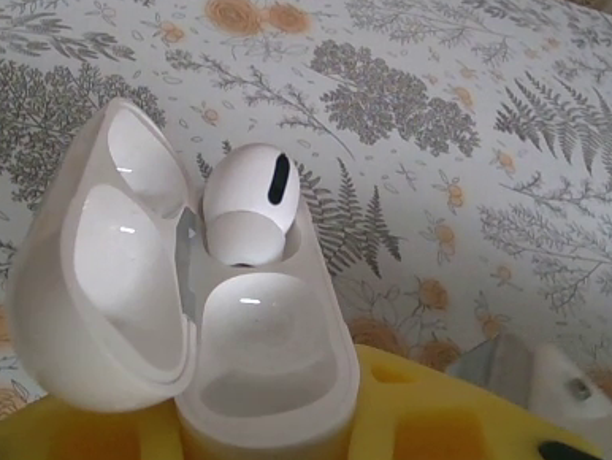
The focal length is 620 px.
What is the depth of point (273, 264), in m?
0.09
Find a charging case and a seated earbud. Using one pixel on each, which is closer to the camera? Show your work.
Charging case: pixel (127, 318), depth ≈ 6.2 cm
Seated earbud: pixel (251, 194), depth ≈ 9.3 cm
Depths: 6.2 < 9.3
Answer: charging case
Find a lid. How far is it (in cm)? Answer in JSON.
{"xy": [124, 229], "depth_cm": 7.3}
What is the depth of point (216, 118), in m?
0.37
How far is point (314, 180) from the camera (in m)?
0.36
